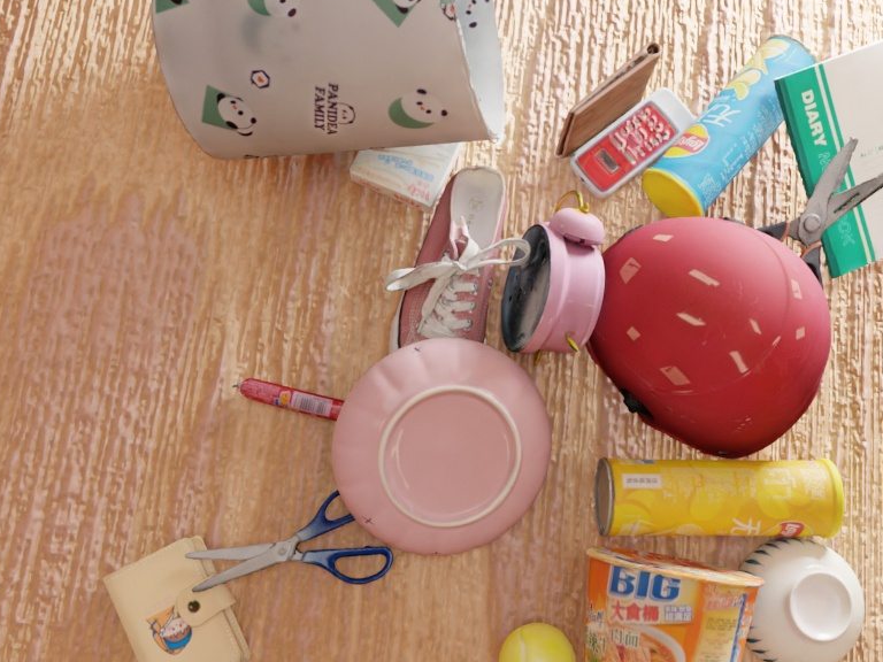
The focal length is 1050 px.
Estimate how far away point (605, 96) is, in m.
1.007
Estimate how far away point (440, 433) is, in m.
0.882
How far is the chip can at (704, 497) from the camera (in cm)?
94.2
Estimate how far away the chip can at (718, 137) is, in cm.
104.7
